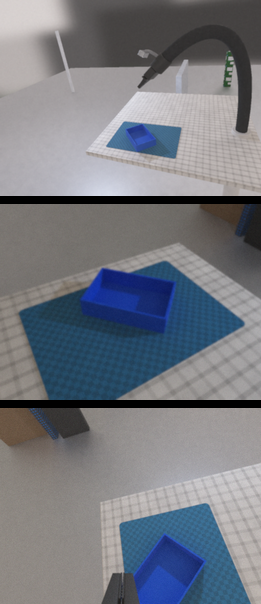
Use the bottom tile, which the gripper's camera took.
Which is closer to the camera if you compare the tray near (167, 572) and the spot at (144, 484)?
The tray near (167, 572)
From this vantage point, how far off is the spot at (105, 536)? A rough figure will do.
52 centimeters
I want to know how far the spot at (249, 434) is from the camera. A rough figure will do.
153 centimeters
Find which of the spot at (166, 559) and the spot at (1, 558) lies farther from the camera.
The spot at (1, 558)
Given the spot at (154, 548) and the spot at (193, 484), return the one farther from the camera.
The spot at (193, 484)
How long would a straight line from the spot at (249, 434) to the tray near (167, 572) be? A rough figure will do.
167 centimeters
